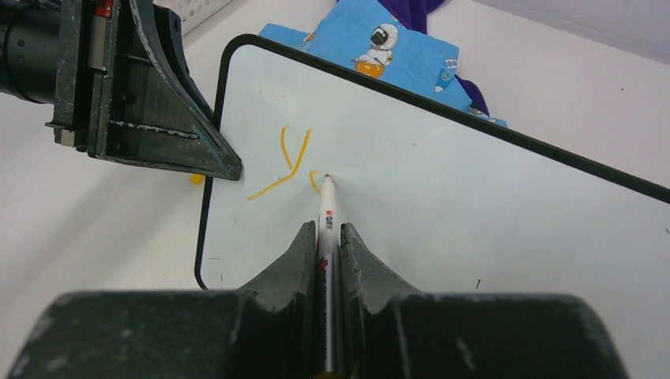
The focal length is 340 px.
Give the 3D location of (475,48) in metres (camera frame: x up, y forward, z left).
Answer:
(0.199, 0.476, -0.199)

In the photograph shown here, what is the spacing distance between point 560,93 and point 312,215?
0.402 meters

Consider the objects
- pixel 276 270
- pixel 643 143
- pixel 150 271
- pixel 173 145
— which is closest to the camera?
pixel 276 270

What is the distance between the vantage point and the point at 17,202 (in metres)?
0.359

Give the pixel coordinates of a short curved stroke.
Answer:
[314,183]

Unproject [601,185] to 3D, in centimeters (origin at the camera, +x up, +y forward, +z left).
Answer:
(0.2, 14.4, -11.4)

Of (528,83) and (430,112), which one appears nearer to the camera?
(430,112)

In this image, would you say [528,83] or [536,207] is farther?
[528,83]

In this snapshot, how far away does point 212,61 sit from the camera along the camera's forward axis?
458 mm

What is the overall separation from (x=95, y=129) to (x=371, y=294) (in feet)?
0.643

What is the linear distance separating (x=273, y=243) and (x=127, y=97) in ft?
0.424

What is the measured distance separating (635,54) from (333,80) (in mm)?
524

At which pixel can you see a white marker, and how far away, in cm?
(325, 207), 16.4 cm

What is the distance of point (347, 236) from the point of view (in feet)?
0.405

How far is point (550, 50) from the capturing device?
474 mm

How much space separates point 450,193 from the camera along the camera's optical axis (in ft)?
0.574

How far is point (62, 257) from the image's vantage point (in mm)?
331

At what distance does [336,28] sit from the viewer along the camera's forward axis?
1.466ft

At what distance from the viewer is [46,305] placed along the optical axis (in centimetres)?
31.0
